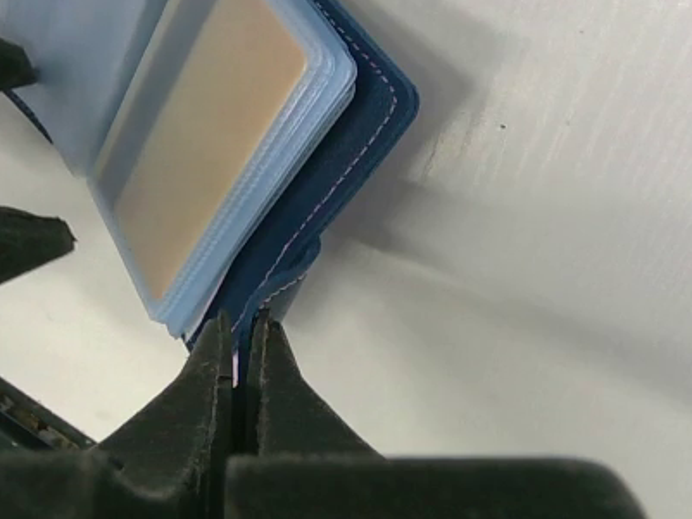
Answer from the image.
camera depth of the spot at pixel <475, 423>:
192 millimeters
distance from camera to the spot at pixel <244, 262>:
164 millimeters
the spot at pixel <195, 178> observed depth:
165 millimeters
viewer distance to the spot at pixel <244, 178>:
152 millimeters
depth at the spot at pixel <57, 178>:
230 millimeters
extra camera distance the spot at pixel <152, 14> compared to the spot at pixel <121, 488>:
132 millimeters
